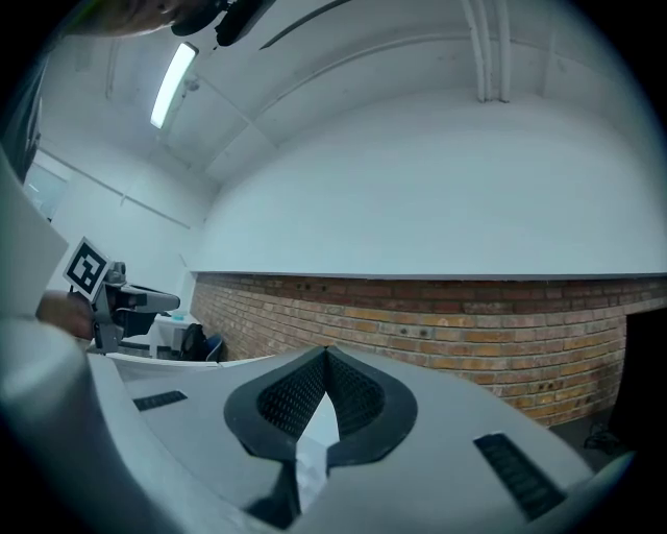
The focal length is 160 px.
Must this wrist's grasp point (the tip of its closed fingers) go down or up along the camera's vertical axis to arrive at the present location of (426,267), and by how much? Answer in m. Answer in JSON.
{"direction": "up", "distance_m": 0.055}

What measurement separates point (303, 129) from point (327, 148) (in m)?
0.75

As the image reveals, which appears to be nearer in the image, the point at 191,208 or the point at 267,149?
the point at 267,149

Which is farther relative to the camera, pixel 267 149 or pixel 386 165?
pixel 267 149

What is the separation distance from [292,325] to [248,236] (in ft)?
2.85

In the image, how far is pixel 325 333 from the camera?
0.82 meters

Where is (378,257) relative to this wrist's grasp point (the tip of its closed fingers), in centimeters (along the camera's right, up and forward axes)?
(20.7, 10.1, 56.4)

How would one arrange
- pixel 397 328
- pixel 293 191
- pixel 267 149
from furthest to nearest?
pixel 267 149
pixel 293 191
pixel 397 328

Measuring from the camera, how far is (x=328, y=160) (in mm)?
1055

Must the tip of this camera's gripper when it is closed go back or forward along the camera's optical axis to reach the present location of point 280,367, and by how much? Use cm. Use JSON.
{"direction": "back", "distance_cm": 3.1}

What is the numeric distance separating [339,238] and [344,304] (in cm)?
34.6

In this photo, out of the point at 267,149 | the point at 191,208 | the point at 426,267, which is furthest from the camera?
the point at 191,208

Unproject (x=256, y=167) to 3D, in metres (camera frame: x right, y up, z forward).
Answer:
(-1.015, 1.347, 1.782)

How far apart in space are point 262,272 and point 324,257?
51.9 cm

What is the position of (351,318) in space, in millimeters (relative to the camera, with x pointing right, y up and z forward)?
(96, -258, 779)

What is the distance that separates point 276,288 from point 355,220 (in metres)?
0.73

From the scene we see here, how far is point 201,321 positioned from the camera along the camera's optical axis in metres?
1.62

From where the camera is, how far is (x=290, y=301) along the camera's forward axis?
1005 millimetres

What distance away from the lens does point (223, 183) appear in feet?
7.63

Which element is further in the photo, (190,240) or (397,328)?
(190,240)

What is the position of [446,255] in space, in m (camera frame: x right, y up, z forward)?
(0.442, 0.051, 0.535)

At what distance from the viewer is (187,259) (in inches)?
80.07

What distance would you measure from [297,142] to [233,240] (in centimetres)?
126.0

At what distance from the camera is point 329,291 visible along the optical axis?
0.89 meters

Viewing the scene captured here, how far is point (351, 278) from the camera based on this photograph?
845mm

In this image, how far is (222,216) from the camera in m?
1.84

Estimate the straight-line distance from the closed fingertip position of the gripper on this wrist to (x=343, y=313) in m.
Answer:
0.73
